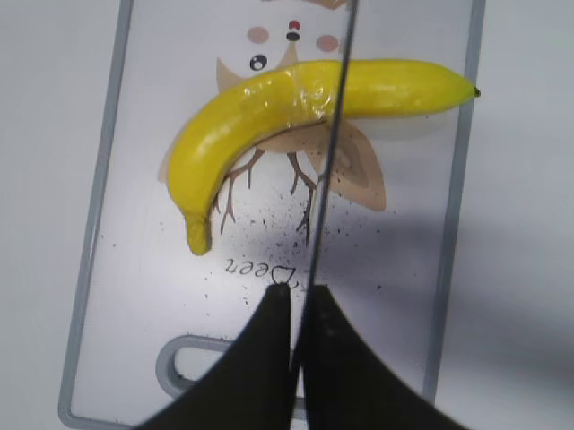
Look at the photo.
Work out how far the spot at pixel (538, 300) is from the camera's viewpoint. roughly 27 cm
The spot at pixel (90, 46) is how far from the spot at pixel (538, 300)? roughly 32 cm
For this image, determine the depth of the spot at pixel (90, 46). roughly 28 cm
